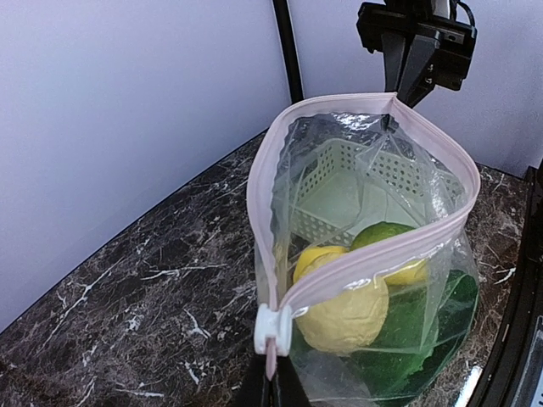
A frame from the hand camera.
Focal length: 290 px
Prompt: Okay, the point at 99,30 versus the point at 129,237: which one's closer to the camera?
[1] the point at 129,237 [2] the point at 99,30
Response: 2

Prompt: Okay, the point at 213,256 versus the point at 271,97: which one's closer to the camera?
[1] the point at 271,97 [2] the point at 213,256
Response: 2

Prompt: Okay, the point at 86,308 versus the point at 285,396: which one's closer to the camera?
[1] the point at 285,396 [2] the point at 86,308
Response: 1

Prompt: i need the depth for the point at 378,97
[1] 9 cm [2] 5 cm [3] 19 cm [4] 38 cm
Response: 3

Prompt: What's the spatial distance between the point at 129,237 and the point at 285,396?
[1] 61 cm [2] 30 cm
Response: 1

